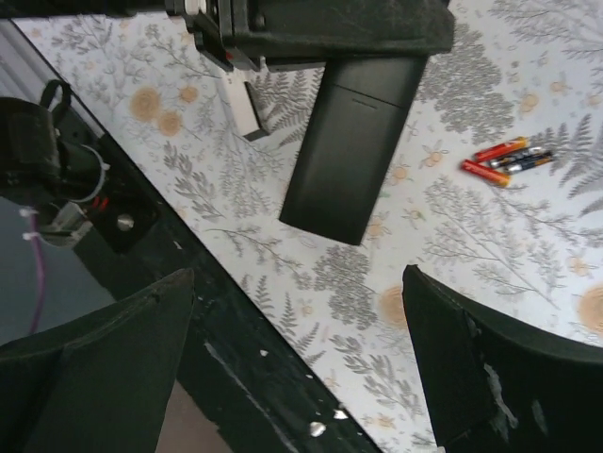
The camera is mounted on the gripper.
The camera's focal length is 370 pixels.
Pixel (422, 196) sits 35 cm from the camera.
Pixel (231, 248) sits 39 cm from the camera.
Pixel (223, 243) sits 39 cm from the camera.
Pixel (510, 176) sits 33 cm from the camera.
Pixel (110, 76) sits 44 cm from the camera.
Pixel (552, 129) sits 33 cm from the camera.
